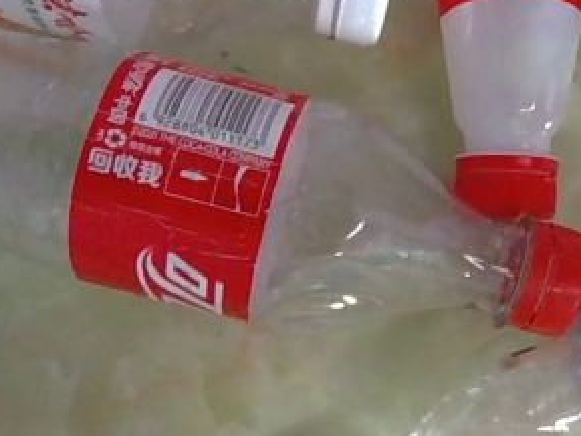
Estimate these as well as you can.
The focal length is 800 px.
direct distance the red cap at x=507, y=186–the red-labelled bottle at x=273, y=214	74 millimeters
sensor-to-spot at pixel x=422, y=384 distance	235 millimeters
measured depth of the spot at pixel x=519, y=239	203 millimeters
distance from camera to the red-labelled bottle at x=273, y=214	185 millimeters
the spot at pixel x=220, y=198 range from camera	185 millimeters
